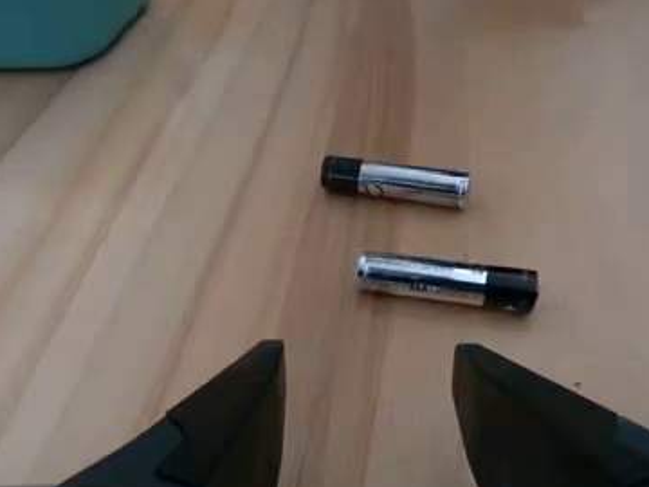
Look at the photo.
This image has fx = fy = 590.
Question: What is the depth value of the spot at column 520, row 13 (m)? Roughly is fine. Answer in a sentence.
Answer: The spot at column 520, row 13 has a depth from the camera of 0.25 m.

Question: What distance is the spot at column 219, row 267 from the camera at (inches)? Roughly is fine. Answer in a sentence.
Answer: The camera is separated from the spot at column 219, row 267 by 6 in.

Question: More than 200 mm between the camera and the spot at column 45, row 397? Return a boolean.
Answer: False

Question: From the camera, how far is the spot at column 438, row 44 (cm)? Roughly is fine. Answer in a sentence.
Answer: The camera sees the spot at column 438, row 44 at a depth of 24 cm.

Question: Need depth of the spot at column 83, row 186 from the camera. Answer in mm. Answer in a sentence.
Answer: The estimated depth of the spot at column 83, row 186 from the camera is 193 mm.

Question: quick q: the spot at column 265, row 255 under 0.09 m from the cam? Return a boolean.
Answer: False

